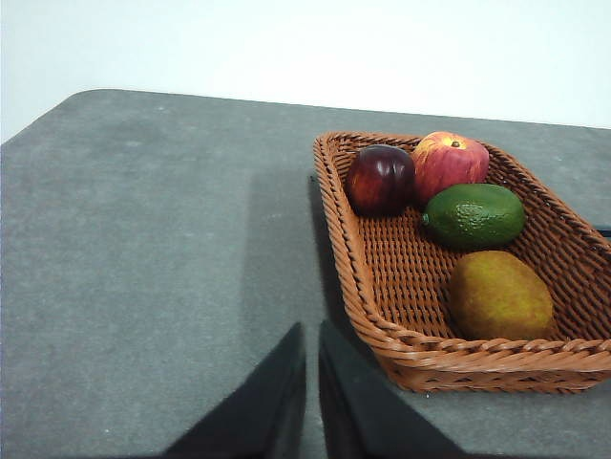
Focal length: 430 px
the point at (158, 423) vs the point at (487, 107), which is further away the point at (487, 107)
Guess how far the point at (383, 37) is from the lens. 665mm
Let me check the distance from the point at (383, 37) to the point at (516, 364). 583mm
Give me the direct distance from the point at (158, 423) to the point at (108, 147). 363mm
